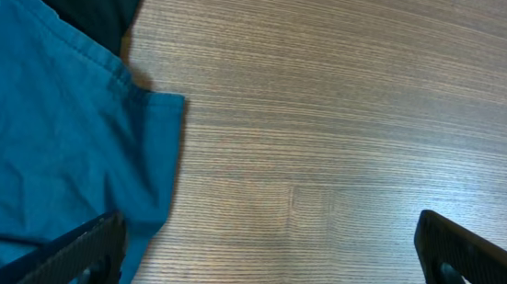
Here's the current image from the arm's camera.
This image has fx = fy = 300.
Distance between end-effector fingertips and the dark blue garment at 53,137 in cm? No need to be exact. Don't use digits.
nineteen centimetres
